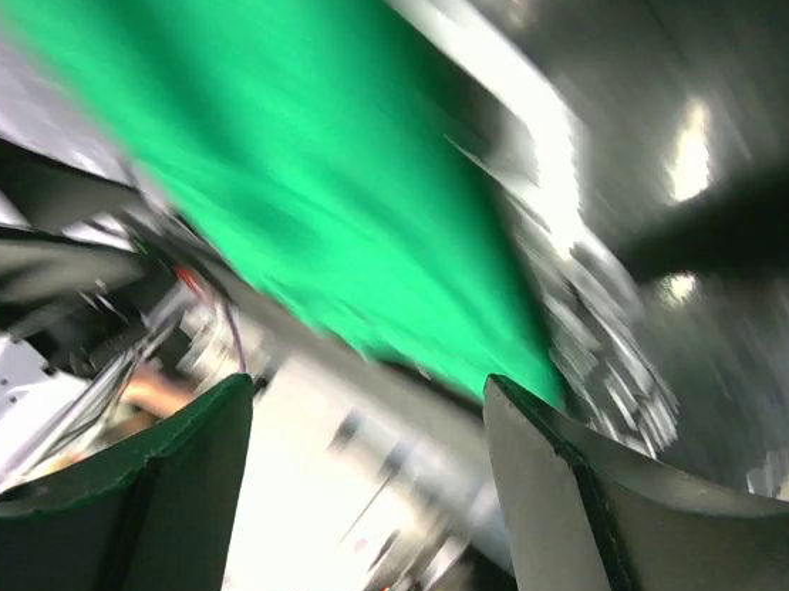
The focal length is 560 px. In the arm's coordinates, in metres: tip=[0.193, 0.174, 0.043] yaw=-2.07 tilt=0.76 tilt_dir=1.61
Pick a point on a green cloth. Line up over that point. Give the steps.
Green cloth: pixel (265, 87)
Where the gripper would land: (447, 285)
Gap right in the picture ≈ -0.059 m
Gap up in the picture ≈ 0.040 m
Picture right, in the arm's axes = (cos(yaw), sin(yaw)) = (cos(-2.07), sin(-2.07)) = (-0.479, -0.878)
Picture up, in the arm's axes = (-sin(yaw), cos(yaw)) = (0.878, -0.479)
Move = gap right × picture right + gap up × picture up = -0.059 × (-0.479, -0.878) + 0.040 × (0.878, -0.479) = (0.063, 0.033) m
Target = tip + move = (0.193, 0.174) + (0.063, 0.033) = (0.256, 0.207) m
Distance to move = √(0.063² + 0.033²) = 0.071 m
Lined up to begin with (within 0.02 m)? 0.071 ≥ 0.02, so no
